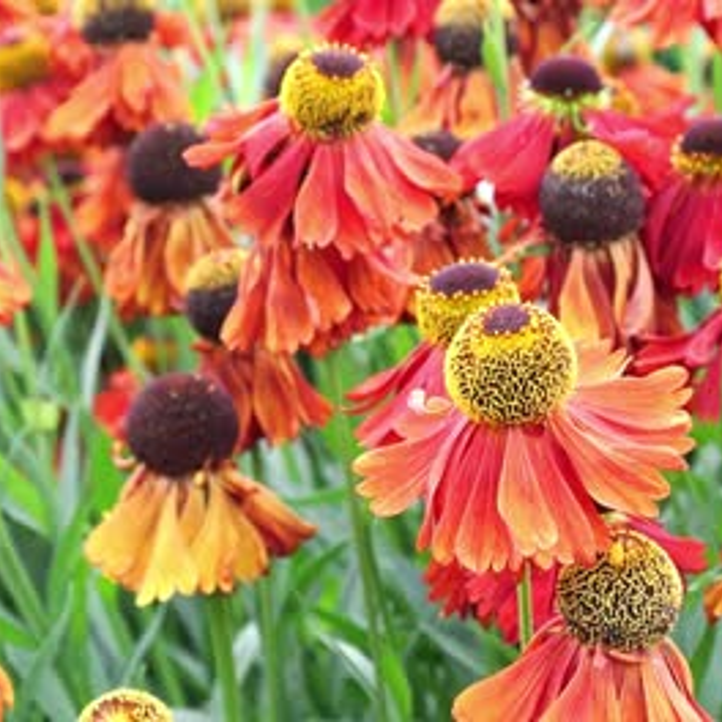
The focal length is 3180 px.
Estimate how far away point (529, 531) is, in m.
0.447
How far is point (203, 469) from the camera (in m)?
0.566
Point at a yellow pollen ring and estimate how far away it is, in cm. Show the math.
Pixel: (510, 365)
Edge pixels: (447, 384), (572, 348)
Size in the image = √((572 - 447)² + (384 - 348)²) = 130 px
Actual size ≈ 1.9 cm
Distance from the camera = focal length · actual size / size in the image = 3180 · 1.9 / 130 = 46.5 cm
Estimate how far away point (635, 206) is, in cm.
56.8
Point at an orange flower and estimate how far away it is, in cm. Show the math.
Pixel: (529, 447)
Edge pixels: (362, 493), (685, 400)
Size in the image = √((685 - 362)² + (493 - 400)²) = 336 px
Actual size ≈ 4.9 cm
Distance from the camera = focal length · actual size / size in the image = 3180 · 4.9 / 336 = 46.4 cm
